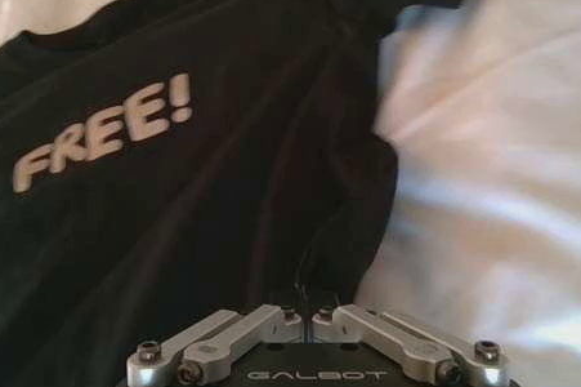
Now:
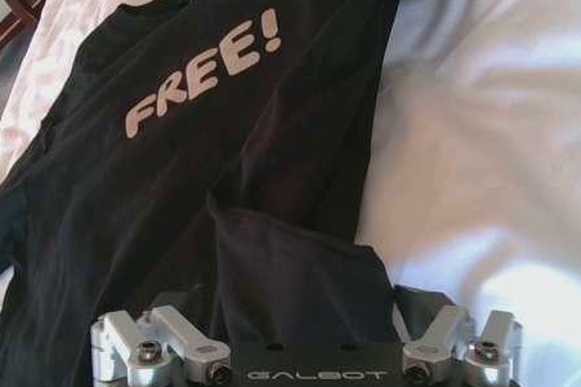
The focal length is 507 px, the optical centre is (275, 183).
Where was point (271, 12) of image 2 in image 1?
[182, 77]
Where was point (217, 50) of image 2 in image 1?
[123, 110]
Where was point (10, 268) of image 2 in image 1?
out of view
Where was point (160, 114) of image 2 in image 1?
[55, 170]
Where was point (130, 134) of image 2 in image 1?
[19, 188]
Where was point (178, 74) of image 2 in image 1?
[78, 127]
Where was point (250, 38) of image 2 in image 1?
[160, 102]
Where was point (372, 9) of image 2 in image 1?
[283, 103]
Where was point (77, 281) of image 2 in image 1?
out of view
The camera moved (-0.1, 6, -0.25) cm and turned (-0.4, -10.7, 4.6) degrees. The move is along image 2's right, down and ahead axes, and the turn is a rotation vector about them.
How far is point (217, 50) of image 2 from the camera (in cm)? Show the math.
In image 1: (123, 110)
Lens distortion: small
With the camera's turn undone = (123, 110) rotated by (0.4, 10.7, -4.6) degrees = (216, 117)
Shift in y = 117 − 50 = 67 px
Pixels from centre = 117 − 183 = -66 px
Depth = (focal length × move down − pixels from centre × move ahead) ÷ shift = (507 × 6 − (-66) × (-0.25)) ÷ 67 = (3042 − 16.5) ÷ 67 = 3025.5 ÷ 67 = 45.2 cm
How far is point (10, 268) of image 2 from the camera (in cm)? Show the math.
In image 1: out of view, so can't triangulate
Estimated depth ≈ 52.2 cm
